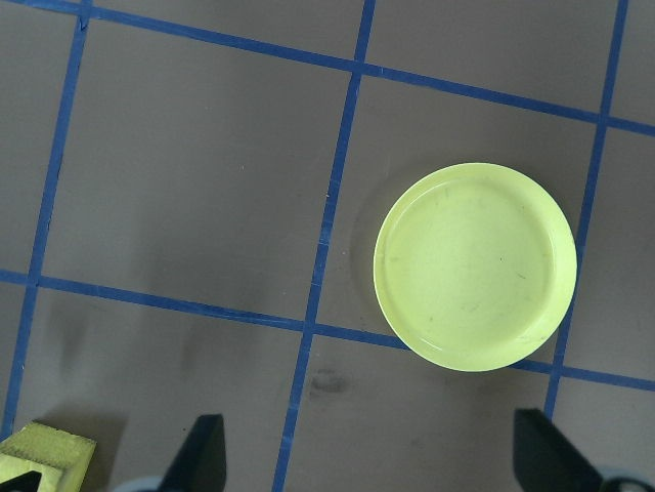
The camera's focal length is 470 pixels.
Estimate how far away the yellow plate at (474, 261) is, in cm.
41.8
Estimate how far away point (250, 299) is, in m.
0.42
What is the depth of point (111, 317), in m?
0.41
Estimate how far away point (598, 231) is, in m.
0.44
